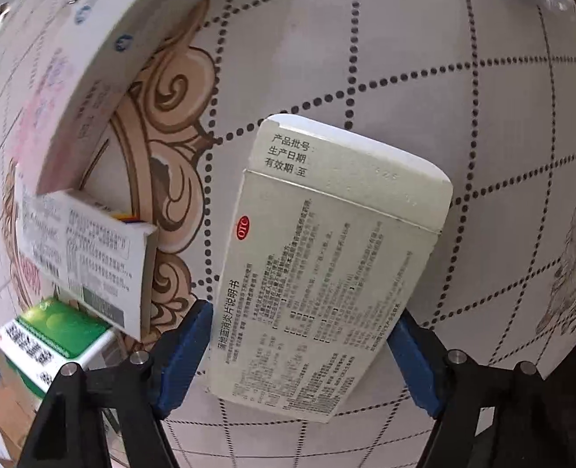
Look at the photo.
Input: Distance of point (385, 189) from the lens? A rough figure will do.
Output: Approximately 88 mm.
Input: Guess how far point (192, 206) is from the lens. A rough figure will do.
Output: Approximately 106 mm.
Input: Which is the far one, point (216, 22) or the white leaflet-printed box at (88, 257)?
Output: The white leaflet-printed box at (88, 257).
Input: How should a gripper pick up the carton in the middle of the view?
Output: Grip it gently by its two long sides so the thin carton isn't crushed.
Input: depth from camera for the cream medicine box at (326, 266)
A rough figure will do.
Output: Approximately 99 mm.
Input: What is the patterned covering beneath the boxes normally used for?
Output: Covering and protecting a table
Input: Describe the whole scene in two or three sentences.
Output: A pale printed carton with Chinese text and a small red oval mark lies between two dark gripper fingers. It rests on a light surface decorated with dotted lines and brown scrollwork. Several other boxes, including a green and white one, sit along the left side.
